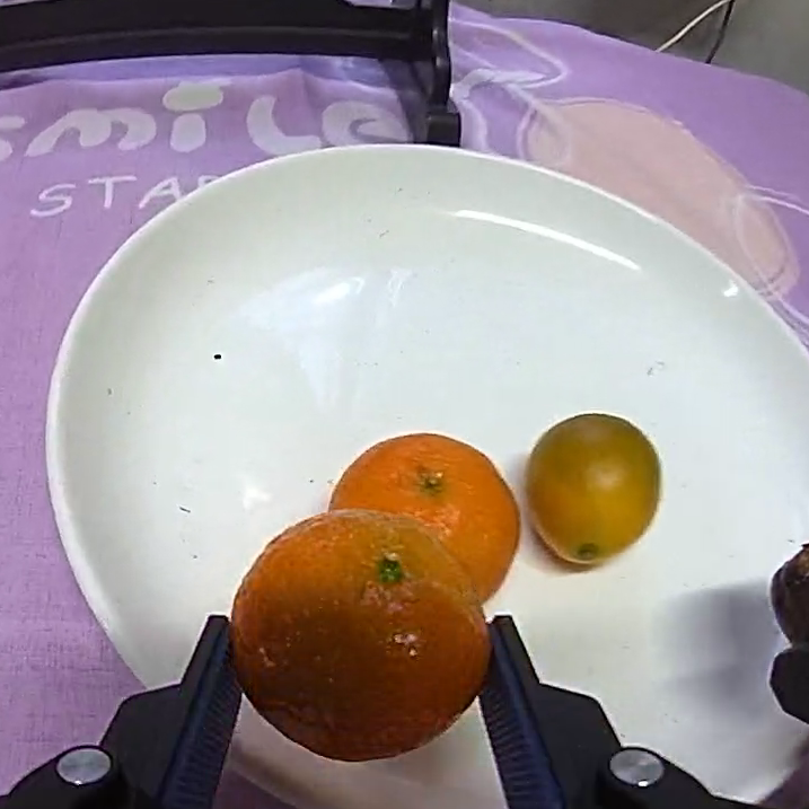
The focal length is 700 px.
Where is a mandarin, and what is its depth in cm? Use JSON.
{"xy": [358, 626], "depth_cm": 9.9}
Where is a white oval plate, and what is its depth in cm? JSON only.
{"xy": [321, 305], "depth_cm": 23.5}
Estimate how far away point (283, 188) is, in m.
0.24
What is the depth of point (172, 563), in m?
0.17
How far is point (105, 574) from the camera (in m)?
0.14
